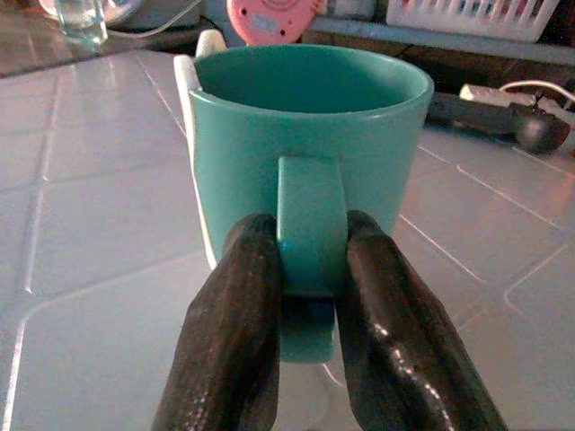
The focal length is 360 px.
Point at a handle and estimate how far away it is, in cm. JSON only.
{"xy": [312, 217], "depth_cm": 7.7}
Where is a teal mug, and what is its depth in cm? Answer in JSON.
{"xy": [302, 130], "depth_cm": 8.7}
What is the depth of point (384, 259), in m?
0.069
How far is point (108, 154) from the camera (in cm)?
28.0
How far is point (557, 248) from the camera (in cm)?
22.9
